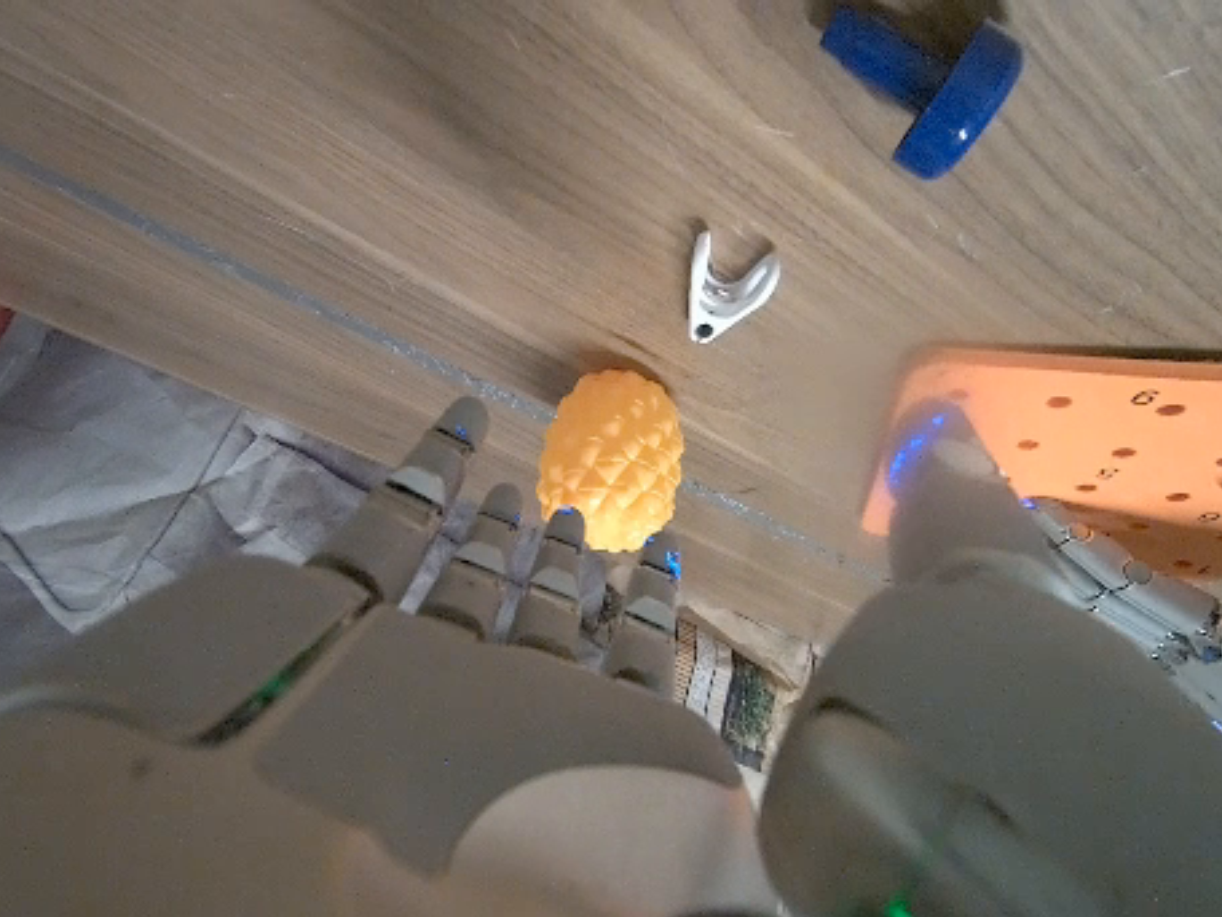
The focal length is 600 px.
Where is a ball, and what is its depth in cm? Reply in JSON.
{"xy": [612, 459], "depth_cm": 31.4}
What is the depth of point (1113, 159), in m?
0.184
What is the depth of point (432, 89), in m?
0.220
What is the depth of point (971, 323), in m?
0.256
